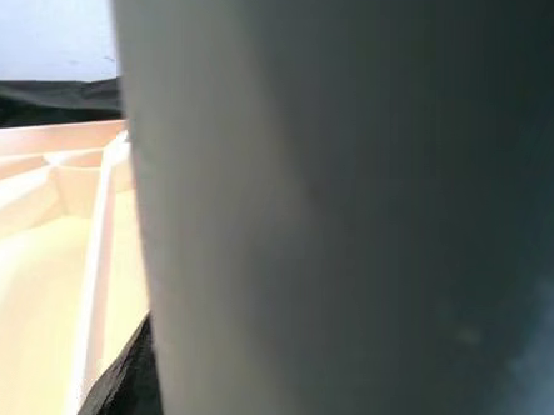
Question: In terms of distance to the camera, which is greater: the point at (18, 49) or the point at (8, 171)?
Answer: the point at (18, 49)

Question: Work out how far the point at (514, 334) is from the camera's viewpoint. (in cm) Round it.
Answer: around 5 cm

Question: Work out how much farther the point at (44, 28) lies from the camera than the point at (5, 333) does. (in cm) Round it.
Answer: around 39 cm

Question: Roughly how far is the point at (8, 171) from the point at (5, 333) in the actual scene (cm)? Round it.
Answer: around 12 cm

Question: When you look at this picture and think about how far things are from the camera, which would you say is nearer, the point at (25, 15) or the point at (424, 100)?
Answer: the point at (424, 100)

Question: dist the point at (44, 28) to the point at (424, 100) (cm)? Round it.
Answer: around 66 cm

